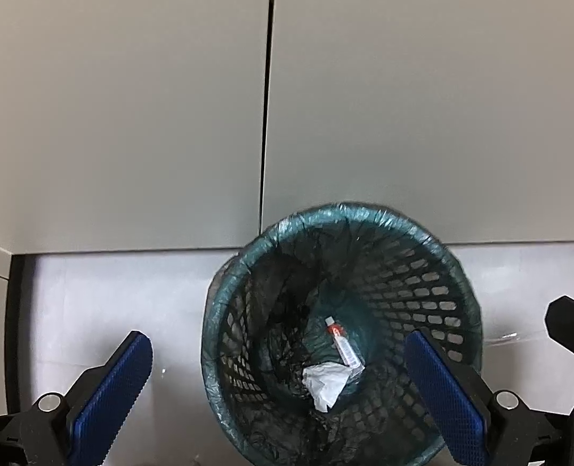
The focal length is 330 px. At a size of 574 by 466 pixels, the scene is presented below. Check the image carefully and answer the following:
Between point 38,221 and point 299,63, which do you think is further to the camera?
point 38,221

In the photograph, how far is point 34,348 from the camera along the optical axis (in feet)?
1.570

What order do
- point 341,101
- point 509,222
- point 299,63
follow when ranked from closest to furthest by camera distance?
1. point 299,63
2. point 341,101
3. point 509,222

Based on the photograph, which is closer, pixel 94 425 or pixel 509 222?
pixel 94 425

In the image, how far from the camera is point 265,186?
0.939ft

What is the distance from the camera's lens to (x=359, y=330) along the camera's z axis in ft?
1.686

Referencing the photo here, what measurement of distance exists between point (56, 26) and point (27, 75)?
0.043 meters

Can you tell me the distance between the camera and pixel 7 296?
1.367 feet

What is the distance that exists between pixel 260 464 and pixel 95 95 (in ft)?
1.024

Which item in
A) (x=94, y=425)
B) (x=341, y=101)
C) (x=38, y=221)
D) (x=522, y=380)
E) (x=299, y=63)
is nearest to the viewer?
(x=94, y=425)

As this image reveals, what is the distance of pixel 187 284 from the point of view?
54.6cm

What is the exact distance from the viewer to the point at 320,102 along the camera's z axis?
0.608ft

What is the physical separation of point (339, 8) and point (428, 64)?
0.202 ft

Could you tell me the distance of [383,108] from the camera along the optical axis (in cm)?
19.0

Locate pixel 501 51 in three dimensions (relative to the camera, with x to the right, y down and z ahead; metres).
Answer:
(0.119, -0.102, 0.132)

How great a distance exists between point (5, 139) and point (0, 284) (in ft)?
1.254

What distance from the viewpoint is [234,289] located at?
292mm

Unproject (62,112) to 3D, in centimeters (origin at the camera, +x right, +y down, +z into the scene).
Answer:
(-14.1, -7.9, 16.3)

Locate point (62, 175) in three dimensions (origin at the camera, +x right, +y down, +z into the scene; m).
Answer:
(-0.192, -0.052, 0.232)

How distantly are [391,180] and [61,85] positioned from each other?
0.265 metres

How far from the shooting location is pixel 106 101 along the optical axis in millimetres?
164

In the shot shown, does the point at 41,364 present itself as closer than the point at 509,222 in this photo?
No

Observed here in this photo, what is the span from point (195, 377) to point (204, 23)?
51.6 centimetres
